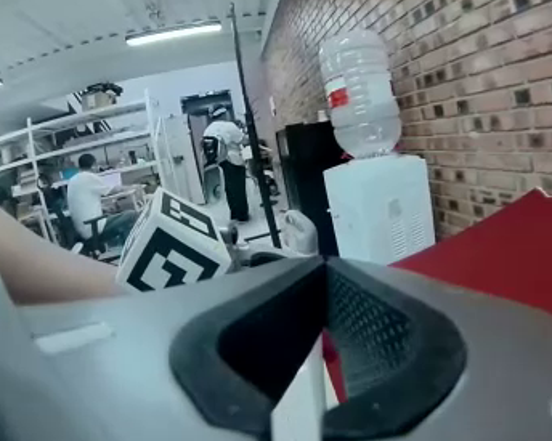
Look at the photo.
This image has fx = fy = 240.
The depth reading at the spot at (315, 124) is 1.23 m.
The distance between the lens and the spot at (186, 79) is 3.41 m.
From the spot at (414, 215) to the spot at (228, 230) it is 0.69 m.
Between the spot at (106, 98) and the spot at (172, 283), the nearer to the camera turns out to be the spot at (172, 283).
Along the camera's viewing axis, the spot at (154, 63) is 3.03 m out.
